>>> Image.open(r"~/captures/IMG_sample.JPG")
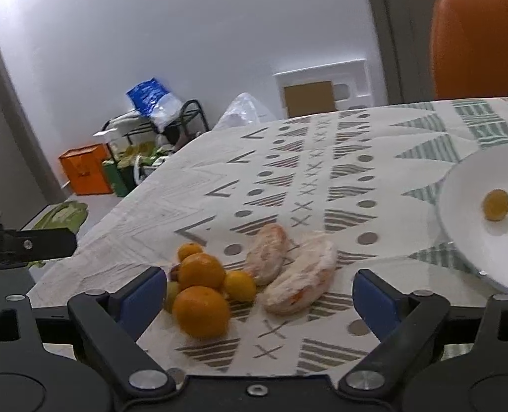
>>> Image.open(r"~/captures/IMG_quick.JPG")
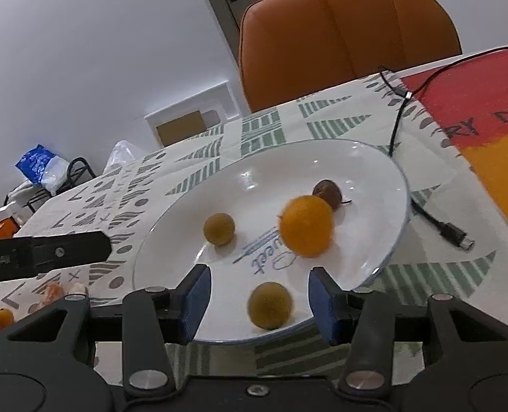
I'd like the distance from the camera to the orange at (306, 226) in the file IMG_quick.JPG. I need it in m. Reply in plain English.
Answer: The depth is 0.23 metres.
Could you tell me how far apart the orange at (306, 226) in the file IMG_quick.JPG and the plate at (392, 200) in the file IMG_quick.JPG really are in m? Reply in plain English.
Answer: Looks like 0.06 metres.
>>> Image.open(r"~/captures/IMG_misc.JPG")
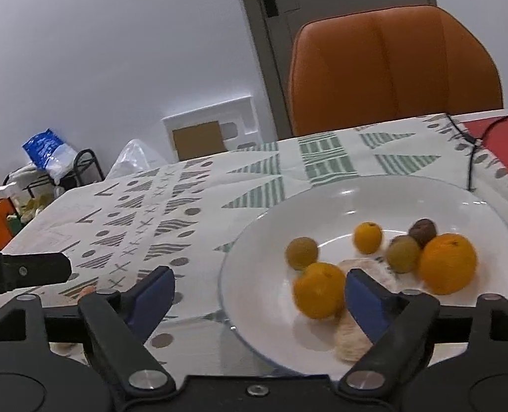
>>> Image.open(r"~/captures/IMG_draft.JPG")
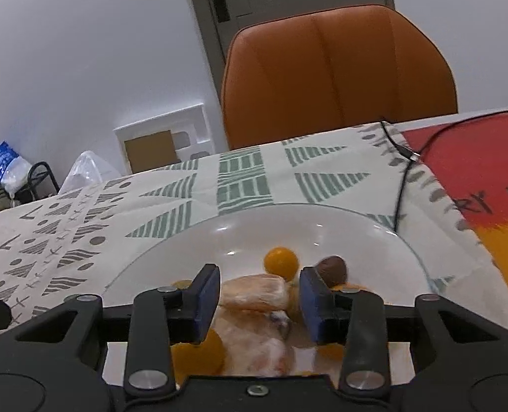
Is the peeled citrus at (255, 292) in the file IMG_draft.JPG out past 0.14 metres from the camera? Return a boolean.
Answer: true
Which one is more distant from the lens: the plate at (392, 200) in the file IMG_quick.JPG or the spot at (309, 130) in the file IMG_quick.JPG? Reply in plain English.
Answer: The spot at (309, 130) in the file IMG_quick.JPG.
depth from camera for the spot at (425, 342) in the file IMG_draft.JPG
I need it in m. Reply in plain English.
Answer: It's roughly 0.07 metres from the lens.
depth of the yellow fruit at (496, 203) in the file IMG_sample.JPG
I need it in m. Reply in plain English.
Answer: The camera is 0.25 metres from the yellow fruit at (496, 203) in the file IMG_sample.JPG.
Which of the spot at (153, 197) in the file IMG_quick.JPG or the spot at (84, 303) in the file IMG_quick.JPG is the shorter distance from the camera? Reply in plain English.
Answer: The spot at (84, 303) in the file IMG_quick.JPG is nearer the lens.
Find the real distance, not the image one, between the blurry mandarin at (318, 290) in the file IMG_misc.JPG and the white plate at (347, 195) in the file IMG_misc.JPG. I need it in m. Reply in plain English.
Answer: My estimate is 0.12 metres.
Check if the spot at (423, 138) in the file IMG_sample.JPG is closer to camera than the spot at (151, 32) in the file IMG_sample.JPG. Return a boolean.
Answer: true
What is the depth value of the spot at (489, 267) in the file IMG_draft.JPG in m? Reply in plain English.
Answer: I'd say 0.20 metres.
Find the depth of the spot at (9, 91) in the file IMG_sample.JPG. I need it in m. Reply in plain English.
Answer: Around 2.13 metres.
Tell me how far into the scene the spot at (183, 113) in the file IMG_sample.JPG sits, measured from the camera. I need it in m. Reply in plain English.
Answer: The spot at (183, 113) in the file IMG_sample.JPG sits about 1.88 metres away.
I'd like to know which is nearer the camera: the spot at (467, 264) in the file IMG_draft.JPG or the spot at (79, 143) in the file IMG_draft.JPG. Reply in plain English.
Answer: The nearer one is the spot at (467, 264) in the file IMG_draft.JPG.
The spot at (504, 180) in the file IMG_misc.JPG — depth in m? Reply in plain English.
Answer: It's roughly 0.29 metres from the lens.
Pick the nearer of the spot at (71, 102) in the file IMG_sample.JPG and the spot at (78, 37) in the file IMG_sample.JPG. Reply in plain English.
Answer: That's the spot at (78, 37) in the file IMG_sample.JPG.
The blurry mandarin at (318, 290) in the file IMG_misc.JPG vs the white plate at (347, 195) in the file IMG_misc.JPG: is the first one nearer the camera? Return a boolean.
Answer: true
